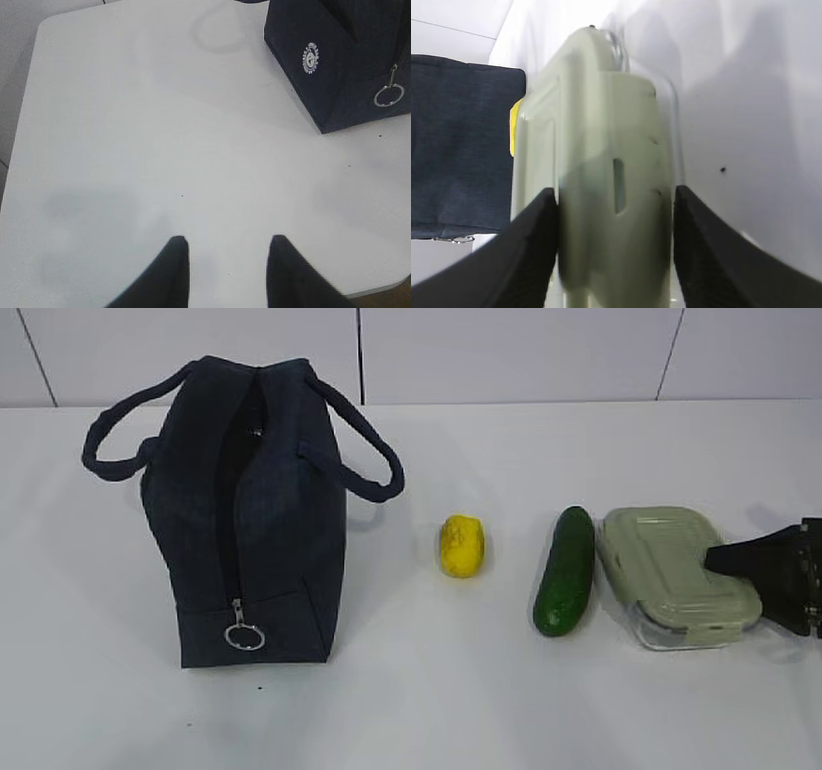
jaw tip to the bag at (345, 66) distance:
31.6 cm
